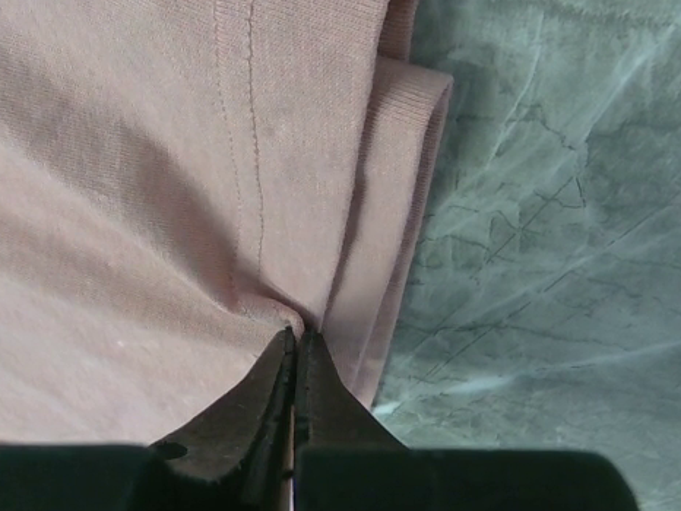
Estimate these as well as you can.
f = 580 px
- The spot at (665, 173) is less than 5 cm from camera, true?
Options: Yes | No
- No
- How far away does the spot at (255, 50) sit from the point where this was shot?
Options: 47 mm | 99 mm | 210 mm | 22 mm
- 99 mm
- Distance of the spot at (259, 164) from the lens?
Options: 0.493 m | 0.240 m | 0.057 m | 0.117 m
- 0.117 m
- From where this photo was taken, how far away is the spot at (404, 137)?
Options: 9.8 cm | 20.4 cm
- 9.8 cm
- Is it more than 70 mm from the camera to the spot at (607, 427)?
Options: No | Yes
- Yes
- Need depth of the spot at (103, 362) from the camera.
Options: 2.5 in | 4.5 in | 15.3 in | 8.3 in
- 8.3 in
